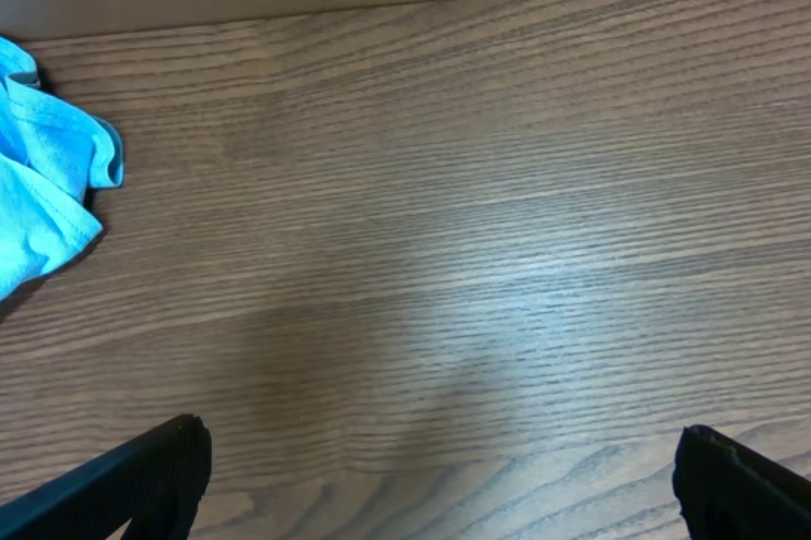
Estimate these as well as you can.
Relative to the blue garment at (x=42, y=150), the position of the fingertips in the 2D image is lower.
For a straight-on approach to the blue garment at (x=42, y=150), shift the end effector 19.4 centimetres to the left and 2.2 centimetres up.
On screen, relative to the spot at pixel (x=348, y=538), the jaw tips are higher.
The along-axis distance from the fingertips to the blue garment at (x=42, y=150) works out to 16.3 centimetres.
